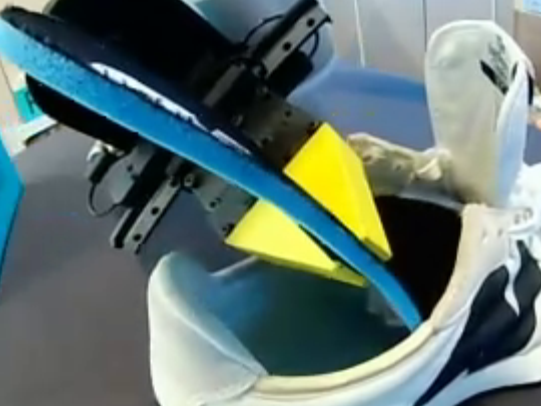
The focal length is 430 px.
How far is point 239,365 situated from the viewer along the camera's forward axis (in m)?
0.119

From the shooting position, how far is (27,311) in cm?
33.6

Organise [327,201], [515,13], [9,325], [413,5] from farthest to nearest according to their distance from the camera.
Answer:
[515,13], [413,5], [9,325], [327,201]

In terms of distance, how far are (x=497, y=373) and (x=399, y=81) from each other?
0.583 meters

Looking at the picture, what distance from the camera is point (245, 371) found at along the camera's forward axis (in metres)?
0.119

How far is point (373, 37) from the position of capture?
2325 millimetres

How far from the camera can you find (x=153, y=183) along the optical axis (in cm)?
18.2

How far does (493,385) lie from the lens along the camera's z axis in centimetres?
16.8

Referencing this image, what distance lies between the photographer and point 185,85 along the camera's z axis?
0.175m

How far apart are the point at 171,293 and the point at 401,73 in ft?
8.704

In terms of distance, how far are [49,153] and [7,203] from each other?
0.900 ft

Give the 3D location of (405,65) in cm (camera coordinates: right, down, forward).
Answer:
(79.4, -90.2, 247.1)

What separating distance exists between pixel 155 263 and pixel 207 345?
0.797ft

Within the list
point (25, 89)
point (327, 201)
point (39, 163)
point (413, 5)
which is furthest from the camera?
point (413, 5)

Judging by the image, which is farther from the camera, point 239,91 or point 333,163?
point 239,91

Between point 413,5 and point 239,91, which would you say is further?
point 413,5

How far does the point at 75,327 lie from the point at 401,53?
2.537 m

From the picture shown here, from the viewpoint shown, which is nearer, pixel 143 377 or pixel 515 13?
pixel 143 377

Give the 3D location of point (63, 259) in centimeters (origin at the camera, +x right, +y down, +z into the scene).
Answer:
(-21.3, 4.5, 39.6)

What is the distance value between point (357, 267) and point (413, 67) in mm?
2688

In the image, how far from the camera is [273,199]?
9.3cm

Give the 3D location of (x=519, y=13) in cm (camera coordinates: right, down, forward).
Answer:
(163.7, -148.5, 243.0)

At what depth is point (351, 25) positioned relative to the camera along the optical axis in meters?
2.260
